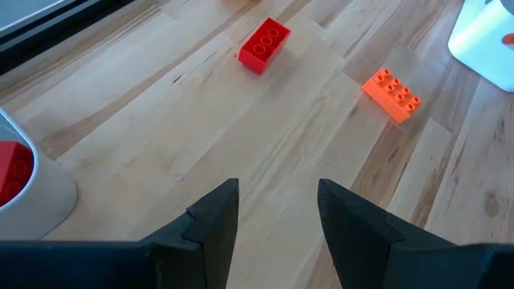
If a cursor that belongs on the red block at column 261, row 48 sat on the small orange rectangular plastic brick at column 393, row 96 instead, which way would it be off, left or right?
Options: left | right
right
If the image were flipped horizontally, which would be further left, the red block at column 261, row 48 or the small orange rectangular plastic brick at column 393, row 96?
Options: the red block | the small orange rectangular plastic brick
the small orange rectangular plastic brick
If you had to point to where the white bin at column 38, row 209 is, would you point left or right of centre?
Options: right | left
left
